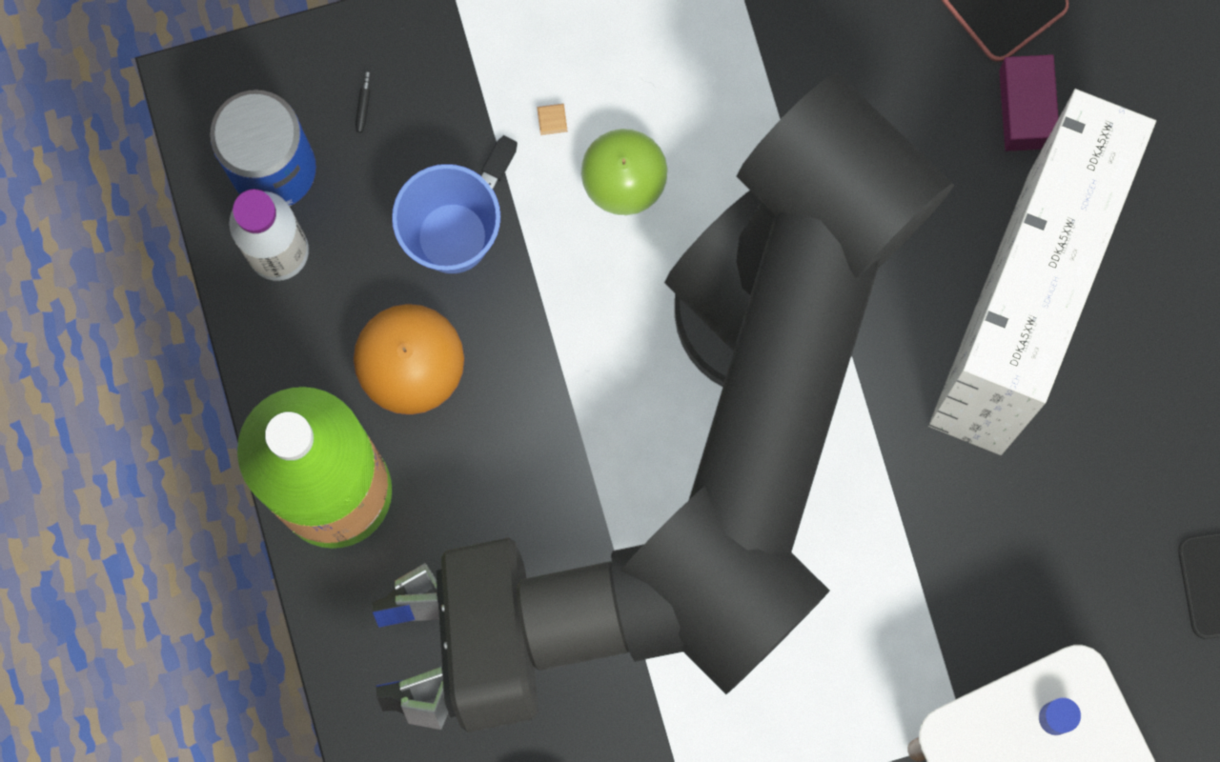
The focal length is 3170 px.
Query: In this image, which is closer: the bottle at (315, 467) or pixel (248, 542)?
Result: the bottle at (315, 467)
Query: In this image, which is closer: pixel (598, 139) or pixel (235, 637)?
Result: pixel (598, 139)
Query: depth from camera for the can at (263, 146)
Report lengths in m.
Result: 2.33 m
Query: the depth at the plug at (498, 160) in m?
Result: 2.44 m
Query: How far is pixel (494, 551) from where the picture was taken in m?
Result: 2.24 m
